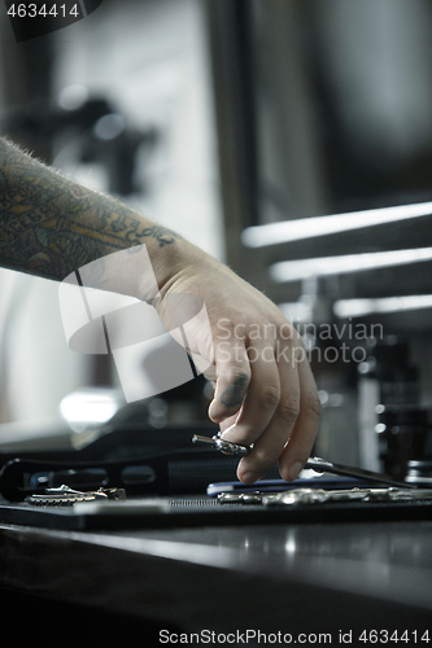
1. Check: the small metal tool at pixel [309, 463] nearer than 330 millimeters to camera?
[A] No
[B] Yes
A
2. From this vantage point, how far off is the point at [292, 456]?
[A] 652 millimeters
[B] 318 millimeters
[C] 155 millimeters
A
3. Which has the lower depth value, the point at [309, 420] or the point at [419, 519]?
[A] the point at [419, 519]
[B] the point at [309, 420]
A
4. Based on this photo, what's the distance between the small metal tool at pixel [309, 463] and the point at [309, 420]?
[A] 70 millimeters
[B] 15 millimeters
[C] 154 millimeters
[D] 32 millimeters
D
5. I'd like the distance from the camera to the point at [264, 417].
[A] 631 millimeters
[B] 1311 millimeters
A
